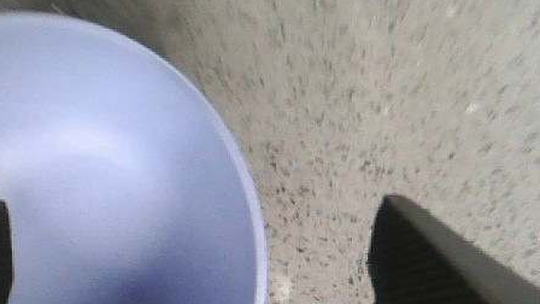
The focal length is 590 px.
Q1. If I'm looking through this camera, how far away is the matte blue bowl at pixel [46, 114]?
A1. 9.5 inches

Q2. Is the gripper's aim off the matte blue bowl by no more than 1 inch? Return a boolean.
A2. false

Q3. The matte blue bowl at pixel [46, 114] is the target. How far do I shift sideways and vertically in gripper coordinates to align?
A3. 2.4 inches left / 1.1 inches down

